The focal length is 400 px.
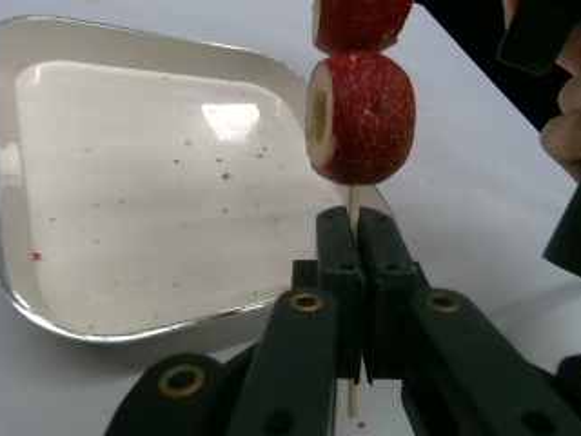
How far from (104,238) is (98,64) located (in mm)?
99

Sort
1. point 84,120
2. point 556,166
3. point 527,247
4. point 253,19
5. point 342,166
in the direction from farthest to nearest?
1. point 556,166
2. point 253,19
3. point 527,247
4. point 84,120
5. point 342,166

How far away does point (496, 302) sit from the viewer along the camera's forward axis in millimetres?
210

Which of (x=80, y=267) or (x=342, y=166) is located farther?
(x=80, y=267)

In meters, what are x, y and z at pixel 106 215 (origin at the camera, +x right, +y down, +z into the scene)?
(-0.066, -0.001, 0.146)

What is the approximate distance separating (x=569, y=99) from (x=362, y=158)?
0.099 m

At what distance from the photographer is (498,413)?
4.6cm

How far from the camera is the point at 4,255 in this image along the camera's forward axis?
0.109m

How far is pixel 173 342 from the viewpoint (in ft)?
0.427

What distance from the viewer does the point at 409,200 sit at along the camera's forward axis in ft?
0.774

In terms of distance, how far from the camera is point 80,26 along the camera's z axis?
0.180 meters

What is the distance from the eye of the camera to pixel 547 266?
0.256 meters

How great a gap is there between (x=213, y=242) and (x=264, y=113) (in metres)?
0.097

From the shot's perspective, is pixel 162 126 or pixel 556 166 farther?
pixel 556 166

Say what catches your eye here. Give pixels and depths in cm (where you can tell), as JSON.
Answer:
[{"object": "thin skewer", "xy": [353, 208]}, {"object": "tray", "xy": [15, 300], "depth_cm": 10.2}]

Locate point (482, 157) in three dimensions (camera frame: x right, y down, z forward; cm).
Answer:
(15.9, -5.1, 31.8)

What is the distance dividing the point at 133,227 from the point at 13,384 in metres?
0.058

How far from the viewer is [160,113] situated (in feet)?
0.619
